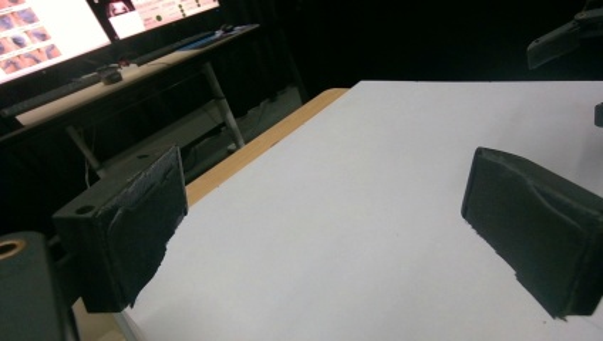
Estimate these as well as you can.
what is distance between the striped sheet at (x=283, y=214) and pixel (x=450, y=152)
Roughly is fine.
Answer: The camera can't see the striped sheet from here.
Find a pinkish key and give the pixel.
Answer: There isn't a pinkish key in this view.
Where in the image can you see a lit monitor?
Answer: (x=49, y=27)
